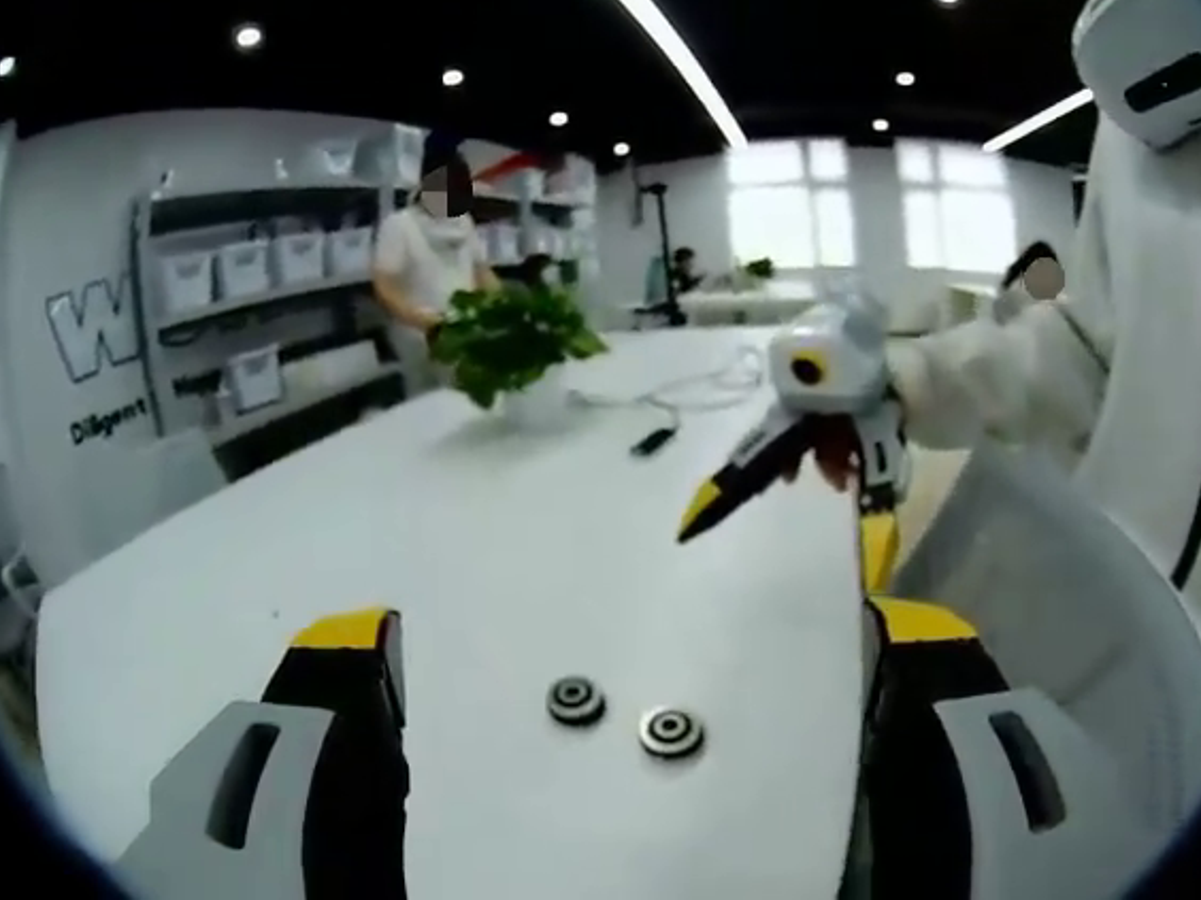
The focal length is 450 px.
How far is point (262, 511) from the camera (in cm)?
61.6
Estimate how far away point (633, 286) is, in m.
5.261
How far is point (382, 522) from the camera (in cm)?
58.3
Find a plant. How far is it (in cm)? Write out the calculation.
Position in the image: (507, 335)
Edge pixels: (443, 364), (573, 301)
Span in the image = √((573 - 443)² + (364 - 301)²) = 144 px
Real span ≈ 28.4 cm
Distance from the camera = focal length · real span / span in the image = 450 · 28.4 / 144 = 88.8 cm
